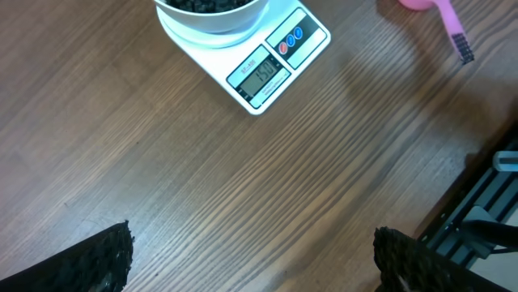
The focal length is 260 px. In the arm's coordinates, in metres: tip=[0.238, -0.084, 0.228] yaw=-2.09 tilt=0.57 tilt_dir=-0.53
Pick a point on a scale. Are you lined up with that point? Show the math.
Scale: at (256, 57)
Spot straight below the gripper: (257, 194)
Offset right in the image ≈ -0.005 m
Offset up in the image ≈ 0.171 m
Image right, in the arm's axes = (cos(yaw), sin(yaw)) = (cos(-2.09), sin(-2.09)) = (-0.496, -0.868)
Image up, in the arm's axes = (-sin(yaw), cos(yaw)) = (0.868, -0.496)
Move = offset right × image right + offset up × image up = -0.005 × (-0.496, -0.868) + 0.171 × (0.868, -0.496) = (0.151, -0.080) m
New position = tip + move = (0.238, -0.084) + (0.151, -0.080) = (0.389, -0.164) m
Length of the move = √(0.151² + (-0.080)²) = 0.171 m
Lined up (within 0.02 m)? 0.171 ≥ 0.02, so no
